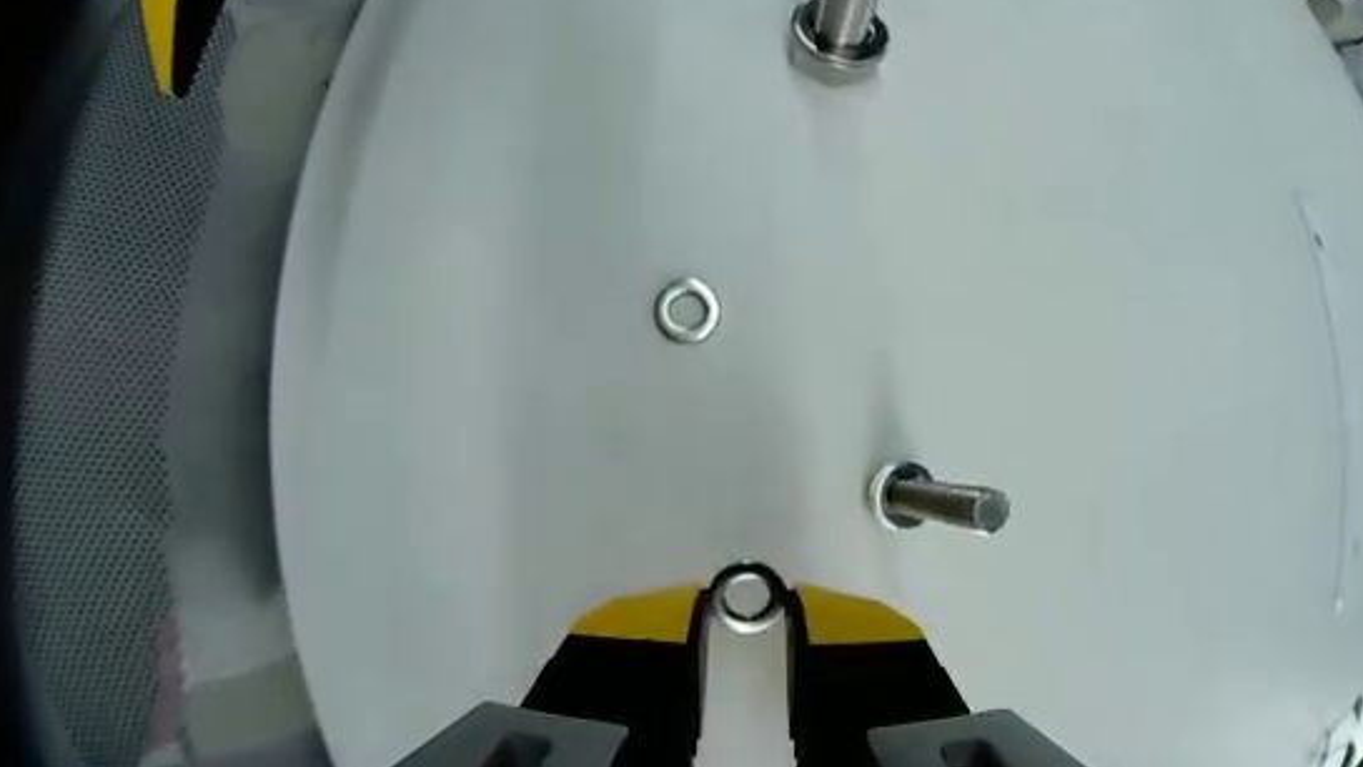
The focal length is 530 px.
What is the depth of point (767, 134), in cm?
17.0
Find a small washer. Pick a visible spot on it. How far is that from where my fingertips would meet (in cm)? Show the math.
Where the fingertips would meet: at (741, 600), depth ≈ 12.5 cm
Small washer: at (687, 289), depth ≈ 15.9 cm
Forward = object depth - fingertip depth = 15.9 - 12.5 = 3.4 cm
Right of the fingertips ≈ -1.5 cm
Down from the fingertips ≈ -8.2 cm
Total distance = √(forward² + right² + down²) = √(3.4² + (-1.5)² + (-8.2)²) = 9.0 cm
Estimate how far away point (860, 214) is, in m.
0.165
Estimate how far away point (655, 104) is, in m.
0.172
